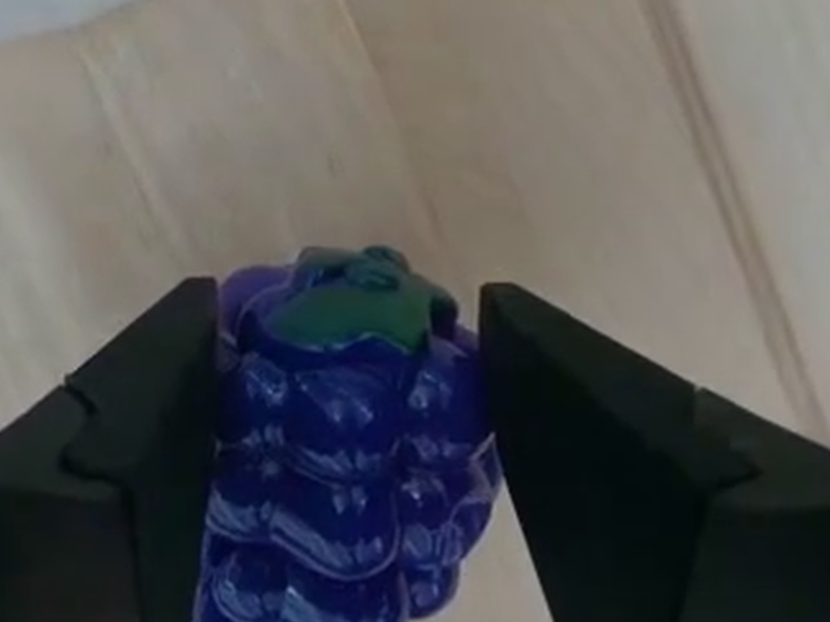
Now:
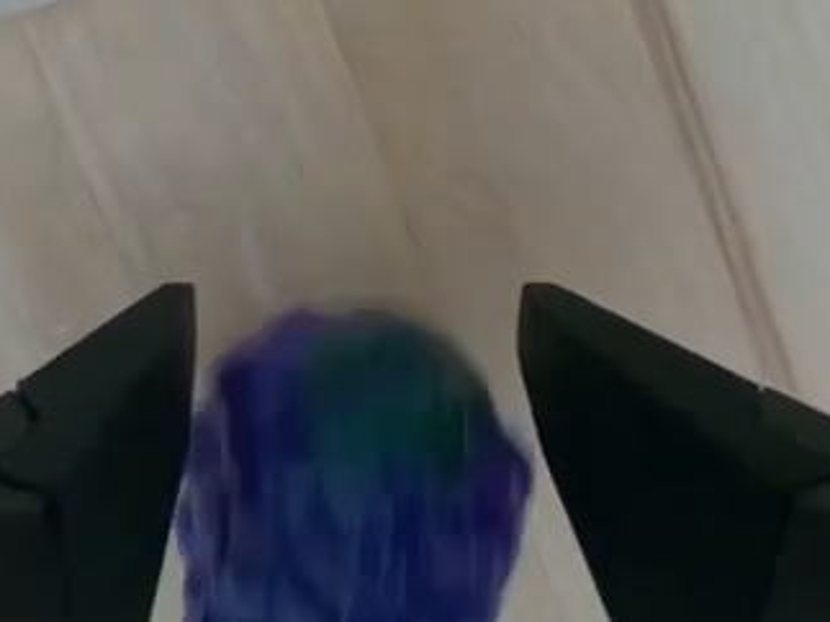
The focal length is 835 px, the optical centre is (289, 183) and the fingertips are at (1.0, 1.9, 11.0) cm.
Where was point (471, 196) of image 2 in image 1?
[488, 182]
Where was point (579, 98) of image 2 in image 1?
[590, 92]
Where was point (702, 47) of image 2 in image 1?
[708, 43]
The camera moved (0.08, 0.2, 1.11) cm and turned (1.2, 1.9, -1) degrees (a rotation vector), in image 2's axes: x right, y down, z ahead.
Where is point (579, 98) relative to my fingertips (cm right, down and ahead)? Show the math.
In image 1: (590, 92)
Lens distortion: small
With the camera's turn undone = (590, 92) rotated by (-1.2, -1.9, 1) degrees = (560, 116)
Parallax in x = 560 - 579 = -19 px
Pixels from centre = 560 - 289 = 271 px
Depth = (focal length * move right - pixels from centre * move ahead) / parallax = (835 * 0.08 - 271 * 1.11) / (-19) = (66.8 - 300.81) / (-19) = -234.01 / (-19) = 12.3 cm
Right of the camera = (x - centre x) * depth / focal length = (579 - 289) * 12.3 / 835 = 4.3 cm
Down from the camera = (y - centre y) * depth / focal length = (98 - 183) * 12.3 / 835 = -1.3 cm
Offset = (right, down, depth) - fingertips = (4.3, -1.3, 12.3) - (1.0, 1.9, 11.0) = (3.3, -3.2, 1.3) cm
Between the fingers? no
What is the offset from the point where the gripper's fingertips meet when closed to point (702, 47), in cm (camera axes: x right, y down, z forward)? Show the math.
In image 1: (708, 43)
Lens distortion: small
With the camera's turn undone = (708, 43) rotated by (-1.2, -1.9, 1) degrees = (675, 70)
Parallax in x = 675 - 702 = -27 px
Pixels from centre = 675 - 289 = 386 px
Depth = (focal length * move right - pixels from centre * move ahead) / parallax = (835 * 0.08 - 386 * 1.11) / (-27) = (66.8 - 428.46) / (-27) = -361.66 / (-27) = 13.4 cm
Right of the camera = (x - centre x) * depth / focal length = (702 - 289) * 13.4 / 835 = 6.6 cm
Down from the camera = (y - centre y) * depth / focal length = (47 - 183) * 13.4 / 835 = -2.2 cm
Offset = (right, down, depth) - fingertips = (6.6, -2.2, 13.4) - (1.0, 1.9, 11.0) = (5.6, -4.1, 2.4) cm
Between the fingers? no
